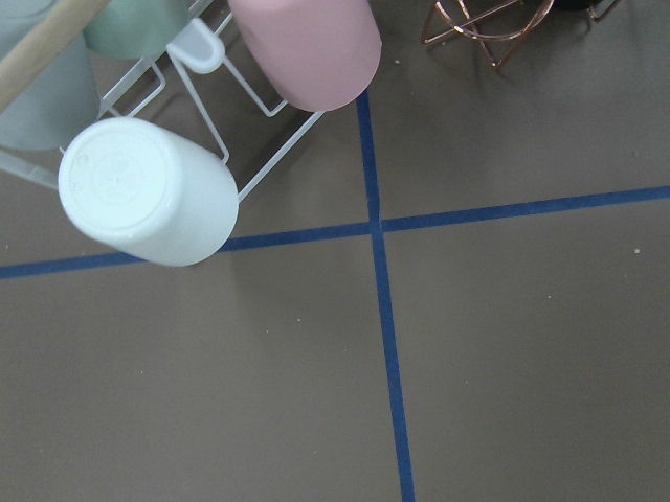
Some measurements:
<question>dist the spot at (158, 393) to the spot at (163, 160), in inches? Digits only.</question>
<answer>9</answer>
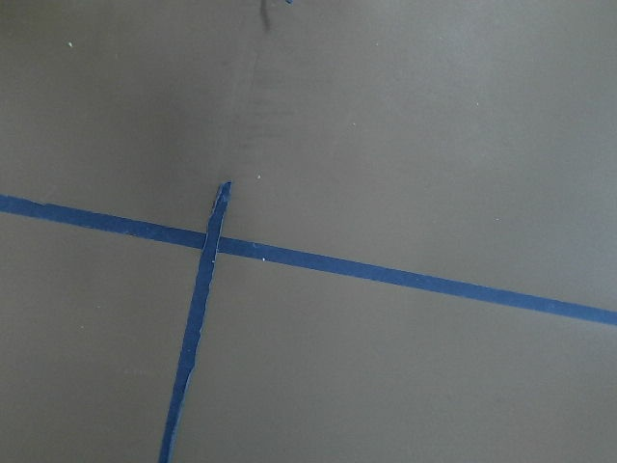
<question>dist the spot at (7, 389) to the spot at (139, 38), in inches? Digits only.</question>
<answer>9</answer>
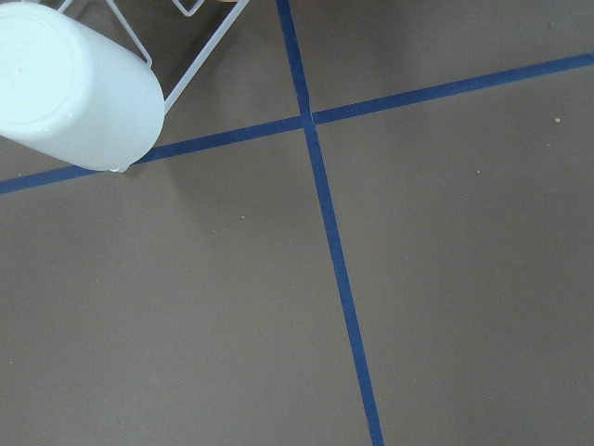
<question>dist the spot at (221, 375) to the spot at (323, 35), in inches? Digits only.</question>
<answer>11</answer>
